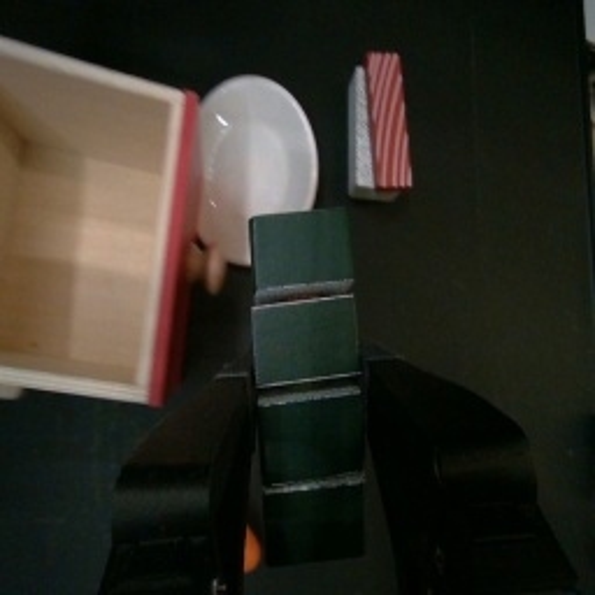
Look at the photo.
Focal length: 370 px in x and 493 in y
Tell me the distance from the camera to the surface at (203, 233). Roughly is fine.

25 centimetres.

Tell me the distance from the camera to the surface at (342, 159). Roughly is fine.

28 centimetres.

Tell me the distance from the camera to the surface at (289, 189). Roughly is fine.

27 centimetres.

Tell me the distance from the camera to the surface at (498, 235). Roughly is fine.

29 centimetres.

